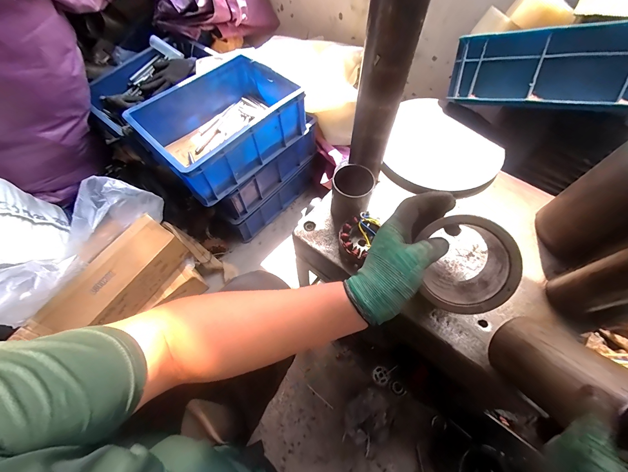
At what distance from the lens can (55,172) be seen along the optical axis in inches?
31.88

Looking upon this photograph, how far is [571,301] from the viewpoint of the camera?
418mm

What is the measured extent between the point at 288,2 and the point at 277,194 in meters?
0.718

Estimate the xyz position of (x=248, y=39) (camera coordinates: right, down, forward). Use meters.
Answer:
(-0.247, -0.736, 1.024)

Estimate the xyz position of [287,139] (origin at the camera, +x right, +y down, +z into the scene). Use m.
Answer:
(-0.076, -0.280, 0.793)

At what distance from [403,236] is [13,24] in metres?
0.794

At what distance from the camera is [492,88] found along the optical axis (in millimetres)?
543

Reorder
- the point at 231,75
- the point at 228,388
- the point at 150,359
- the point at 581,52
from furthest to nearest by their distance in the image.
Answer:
the point at 231,75
the point at 581,52
the point at 228,388
the point at 150,359

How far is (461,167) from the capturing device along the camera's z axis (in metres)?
0.550

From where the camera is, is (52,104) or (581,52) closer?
(581,52)

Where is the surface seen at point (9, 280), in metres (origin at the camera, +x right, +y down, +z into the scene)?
(-0.620, 0.091, 0.555)

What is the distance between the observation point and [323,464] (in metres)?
0.692

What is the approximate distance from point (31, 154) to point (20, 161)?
0.035 m

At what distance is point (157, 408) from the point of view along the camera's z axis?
366 millimetres

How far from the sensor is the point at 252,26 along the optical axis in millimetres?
979

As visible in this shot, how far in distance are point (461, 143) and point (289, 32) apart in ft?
2.922

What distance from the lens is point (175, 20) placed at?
860 millimetres

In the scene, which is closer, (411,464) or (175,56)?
(411,464)

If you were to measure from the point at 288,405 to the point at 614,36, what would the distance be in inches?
39.09

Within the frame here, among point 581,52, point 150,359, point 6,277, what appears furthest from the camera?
point 6,277

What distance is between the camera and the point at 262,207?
909 millimetres

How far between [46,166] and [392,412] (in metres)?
1.171

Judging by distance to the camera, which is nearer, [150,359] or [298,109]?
[150,359]
